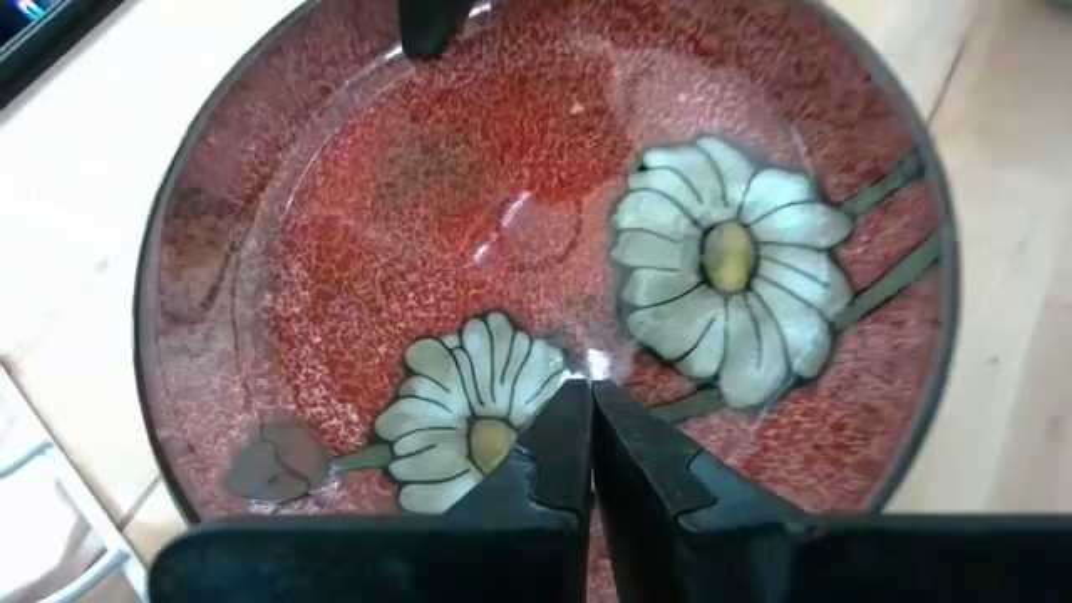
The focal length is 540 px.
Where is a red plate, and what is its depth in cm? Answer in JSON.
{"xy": [623, 198], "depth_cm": 16.4}
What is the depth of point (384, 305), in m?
0.173
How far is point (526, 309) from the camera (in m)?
0.163
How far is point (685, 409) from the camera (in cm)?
14.2
